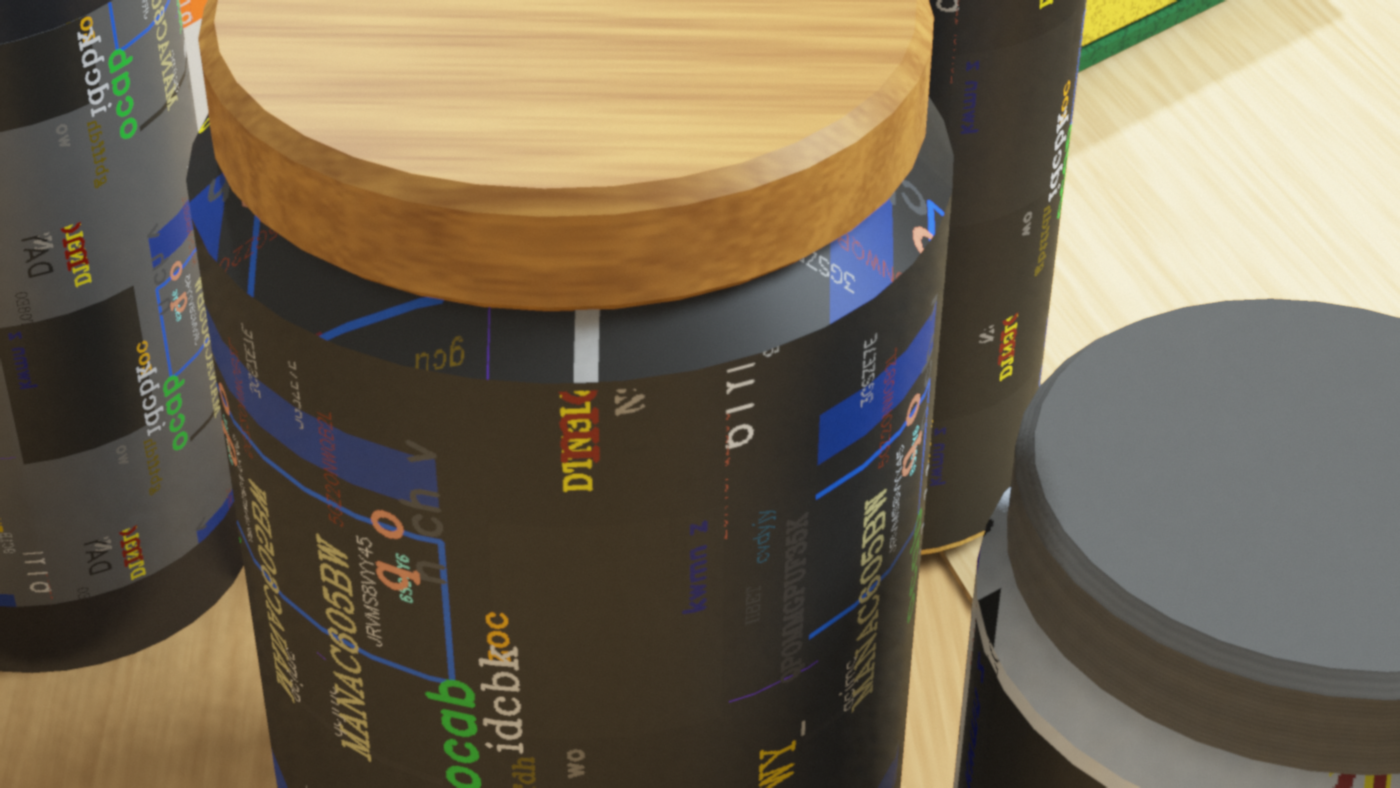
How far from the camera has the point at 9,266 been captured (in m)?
0.342

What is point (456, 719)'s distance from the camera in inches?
10.83

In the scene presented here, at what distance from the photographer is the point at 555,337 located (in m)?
0.243

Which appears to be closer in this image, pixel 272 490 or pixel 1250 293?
pixel 272 490

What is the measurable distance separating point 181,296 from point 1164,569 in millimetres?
177

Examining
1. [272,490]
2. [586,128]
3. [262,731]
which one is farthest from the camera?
[262,731]

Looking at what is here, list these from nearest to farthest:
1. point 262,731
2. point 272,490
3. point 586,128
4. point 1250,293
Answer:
point 586,128, point 272,490, point 262,731, point 1250,293

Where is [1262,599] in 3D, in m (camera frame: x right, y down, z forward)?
(0.058, 0.021, 0.248)

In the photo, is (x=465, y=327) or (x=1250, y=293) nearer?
(x=465, y=327)

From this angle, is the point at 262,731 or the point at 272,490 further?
the point at 262,731

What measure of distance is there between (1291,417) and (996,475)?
133 mm

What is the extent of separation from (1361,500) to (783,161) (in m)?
0.076

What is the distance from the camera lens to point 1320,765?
0.246 meters

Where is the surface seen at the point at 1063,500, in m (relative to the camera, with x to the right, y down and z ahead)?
(0.040, 0.012, 0.260)

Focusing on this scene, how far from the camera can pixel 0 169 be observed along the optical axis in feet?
1.092

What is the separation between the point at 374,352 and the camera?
0.246 meters

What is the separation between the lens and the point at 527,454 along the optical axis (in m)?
0.248

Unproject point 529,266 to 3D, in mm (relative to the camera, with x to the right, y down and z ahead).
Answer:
(-17, -13, 238)

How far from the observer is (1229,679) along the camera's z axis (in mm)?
243

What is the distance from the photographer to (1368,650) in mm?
242

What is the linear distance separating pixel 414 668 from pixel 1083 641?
7.6 cm

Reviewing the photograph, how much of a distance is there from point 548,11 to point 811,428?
5.4cm
